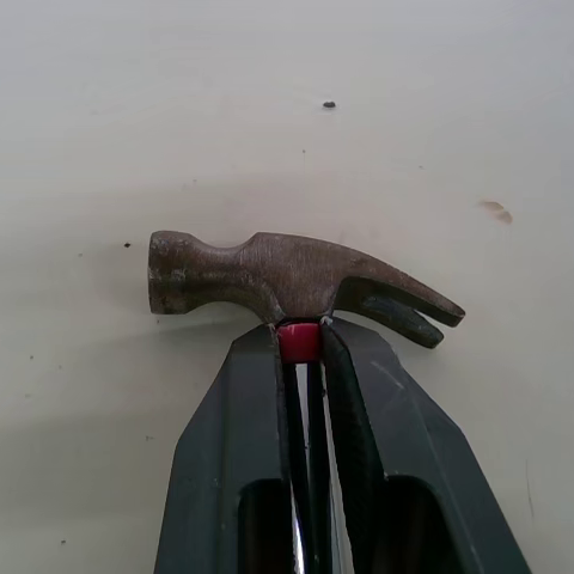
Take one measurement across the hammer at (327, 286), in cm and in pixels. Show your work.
Physical span ~ 6.8 cm
Opposite edges: (149, 265), (454, 302)
Apparent span = sqrt((454 - 149)**2 + (302 - 265)**2) = 307 px
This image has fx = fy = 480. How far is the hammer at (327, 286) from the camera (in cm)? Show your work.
Distance from the camera = focal length * physical span / apparent span = 480 * 6.8 / 307 = 10.6 cm
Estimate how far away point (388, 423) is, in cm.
6.6
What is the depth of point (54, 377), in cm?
10.1
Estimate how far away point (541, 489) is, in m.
0.098
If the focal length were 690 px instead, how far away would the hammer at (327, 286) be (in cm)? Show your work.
Distance from the camera = focal length * physical span / apparent span = 690 * 6.8 / 307 = 15.3 cm
